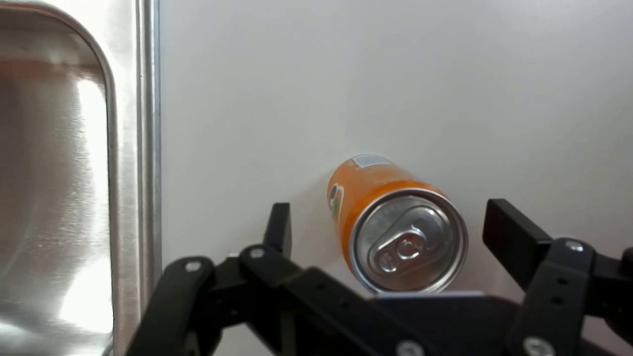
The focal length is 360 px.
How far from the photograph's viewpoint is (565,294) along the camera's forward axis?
0.285ft

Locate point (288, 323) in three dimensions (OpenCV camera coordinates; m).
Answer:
(-0.008, 0.039, 0.097)

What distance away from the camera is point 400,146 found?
25.5 centimetres

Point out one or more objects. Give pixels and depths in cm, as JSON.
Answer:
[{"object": "small orange cylindrical drink can", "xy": [393, 225], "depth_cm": 15.4}]

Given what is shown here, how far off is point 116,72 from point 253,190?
11.4cm

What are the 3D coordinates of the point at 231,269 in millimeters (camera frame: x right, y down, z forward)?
(-28, 29, 116)

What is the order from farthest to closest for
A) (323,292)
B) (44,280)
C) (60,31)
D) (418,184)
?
(44,280) > (60,31) > (418,184) > (323,292)

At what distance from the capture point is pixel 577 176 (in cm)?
26.7

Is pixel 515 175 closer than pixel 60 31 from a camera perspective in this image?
No

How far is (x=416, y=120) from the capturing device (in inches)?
9.94

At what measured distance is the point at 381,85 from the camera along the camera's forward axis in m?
0.25

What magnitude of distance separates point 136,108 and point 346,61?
141 mm

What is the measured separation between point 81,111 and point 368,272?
21.3 centimetres

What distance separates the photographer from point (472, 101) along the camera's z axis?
0.25m

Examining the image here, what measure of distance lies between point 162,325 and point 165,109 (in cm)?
18.7

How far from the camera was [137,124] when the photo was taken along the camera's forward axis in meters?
0.24

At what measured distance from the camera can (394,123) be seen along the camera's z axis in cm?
25.2

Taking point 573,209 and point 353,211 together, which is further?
point 573,209
